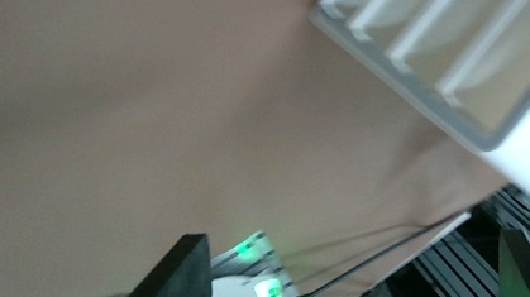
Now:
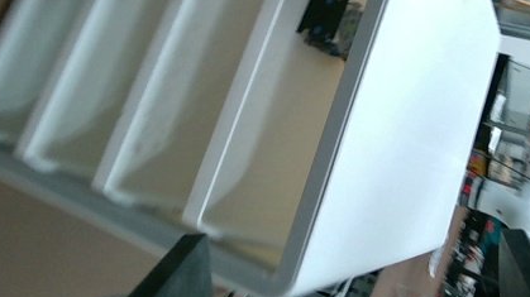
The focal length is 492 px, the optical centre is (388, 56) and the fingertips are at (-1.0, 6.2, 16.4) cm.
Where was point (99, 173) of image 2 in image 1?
[389, 47]
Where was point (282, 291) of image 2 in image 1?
[489, 147]
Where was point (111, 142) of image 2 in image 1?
[403, 30]
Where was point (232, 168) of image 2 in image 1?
[478, 68]
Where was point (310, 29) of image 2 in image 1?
out of view
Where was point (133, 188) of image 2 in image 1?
[408, 65]
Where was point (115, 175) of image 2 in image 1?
[400, 52]
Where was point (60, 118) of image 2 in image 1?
[378, 13]
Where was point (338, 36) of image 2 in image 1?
out of view
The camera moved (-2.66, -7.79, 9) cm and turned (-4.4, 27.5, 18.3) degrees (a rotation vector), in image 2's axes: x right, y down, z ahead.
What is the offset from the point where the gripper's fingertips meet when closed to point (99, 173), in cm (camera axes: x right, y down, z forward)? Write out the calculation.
In image 1: (389, 47)
Lens distortion: small
Without the rotation = (389, 47) rotated by (4.4, -27.5, -18.3) degrees = (127, 47)
Parallax in y = 47 − 173 = -126 px
Pixels from centre = 47 − 56 = -9 px
Depth = (focal length × move down − pixels from centre × move ahead) / parallax = (492 × (-7.79) − (-9) × 9) / (-126) = (-3832.68 − (-81)) / (-126) = -3751.68 / (-126) = 29.8 cm
Right of the camera ≈ -17.7 cm
Down from the camera ≈ 7.2 cm
From the fingertips = (right, down, depth) − fingertips = (-17.7, 7.2, 29.8) − (-1.0, 6.2, 16.4) = (-16.7, 1.0, 13.4) cm
Between the fingers? no
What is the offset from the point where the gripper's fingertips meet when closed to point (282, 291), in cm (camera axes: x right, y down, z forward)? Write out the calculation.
In image 1: (489, 147)
Lens distortion: small
Without the rotation = (489, 147) rotated by (4.4, -27.5, -18.3) degrees = (270, 111)
Parallax in y = 111 − 291 = -180 px
Pixels from centre = 111 − 56 = 55 px
Depth = (focal length × move down − pixels from centre × move ahead) / parallax = (492 × (-7.79) − 55 × 9) / (-180) = (-3832.68 − 495) / (-180) = -4327.68 / (-180) = 24.0 cm
Right of the camera = (x − centre x) × depth / focal length = (282 − 388) × 24.0 / 492 = -5.2 cm
Down from the camera = (y − centre y) × depth / focal length = (291 − 56) × 24.0 / 492 = 11.5 cm
From the fingertips = (right, down, depth) − fingertips = (-5.2, 11.5, 24.0) − (-1.0, 6.2, 16.4) = (-4.2, 5.3, 7.6) cm
Between the fingers? no
